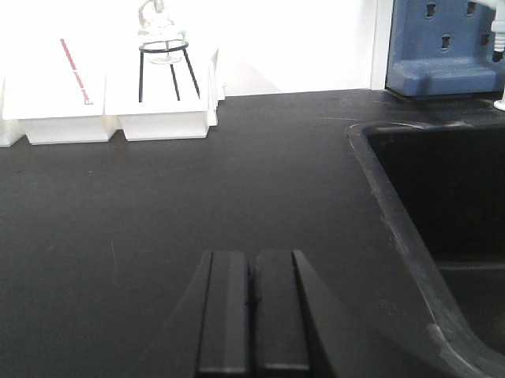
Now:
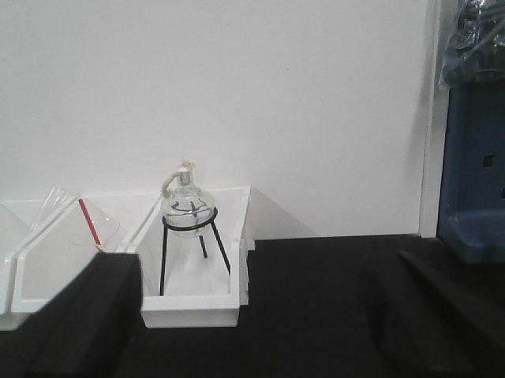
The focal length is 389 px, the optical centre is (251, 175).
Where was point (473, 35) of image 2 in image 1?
out of view
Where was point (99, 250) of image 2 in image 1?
[82, 93]
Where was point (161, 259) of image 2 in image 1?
[139, 90]
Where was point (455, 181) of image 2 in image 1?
[401, 30]
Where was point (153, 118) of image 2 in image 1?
out of view
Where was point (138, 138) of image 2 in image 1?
out of view
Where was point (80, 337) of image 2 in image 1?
on the gripper
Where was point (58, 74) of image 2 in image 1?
out of view
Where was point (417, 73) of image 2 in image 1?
out of view
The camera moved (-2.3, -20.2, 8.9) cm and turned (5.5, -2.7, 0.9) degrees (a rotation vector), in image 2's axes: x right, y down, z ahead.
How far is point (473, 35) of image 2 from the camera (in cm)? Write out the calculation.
In image 1: out of view, so can't triangulate
Depth by eye ≈ 46.9 cm
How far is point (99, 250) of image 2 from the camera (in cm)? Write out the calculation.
In image 1: (82, 93)
Lens distortion: small
Without the rotation = (82, 93) rotated by (-5.5, 2.7, -0.9) degrees = (105, 135)
Parallax in y = 135 − 250 = -115 px
Pixels from centre = 135 − 175 = -40 px
Depth = (focal length × move down − pixels from centre × move ahead) ÷ parallax = (389 × (-20.2) − (-40) × 8.9) ÷ (-115) = (-7857.8 − (-356)) ÷ (-115) = -7501.8 ÷ (-115) = 65.2 cm
